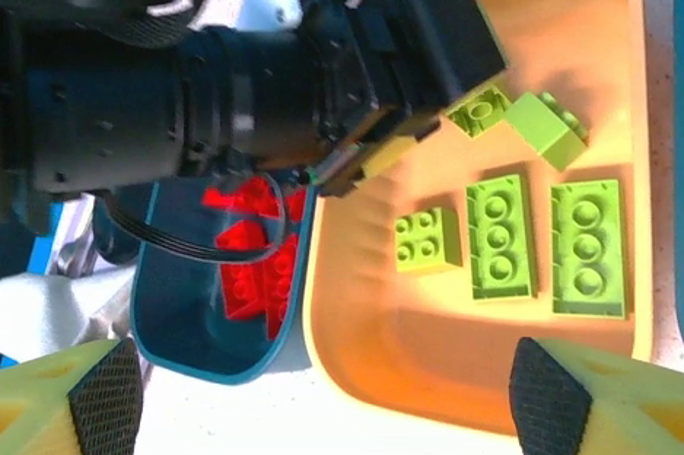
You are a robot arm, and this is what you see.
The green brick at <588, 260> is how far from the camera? It's about 263 millimeters away.
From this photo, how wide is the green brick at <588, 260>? About 31 millimeters across.
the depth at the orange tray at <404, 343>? Approximately 323 millimeters.
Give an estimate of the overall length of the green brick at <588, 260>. Estimated 62 millimeters.
